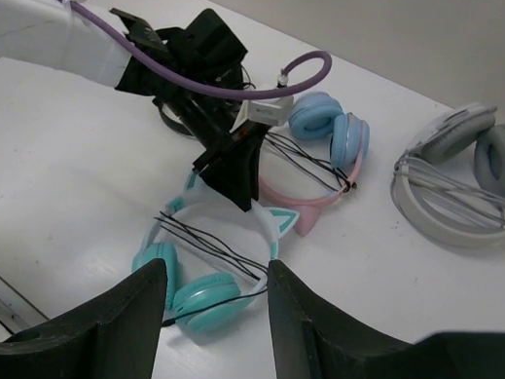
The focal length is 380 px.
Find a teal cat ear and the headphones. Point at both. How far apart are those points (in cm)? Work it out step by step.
Teal cat ear: at (285, 218), depth ≈ 53.8 cm
Headphones: at (476, 216), depth ≈ 57.8 cm
Difference in the image plane ≈ 29.8 cm
Depth difference = 57.8 - 53.8 = 4.0 cm
Distance = sqrt(difference in the image plane^2 + depth difference^2) = sqrt(29.8^2 + 4.0^2) = 30.1 cm
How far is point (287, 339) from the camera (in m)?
0.098
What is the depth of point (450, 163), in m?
0.635
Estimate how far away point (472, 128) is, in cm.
56.2
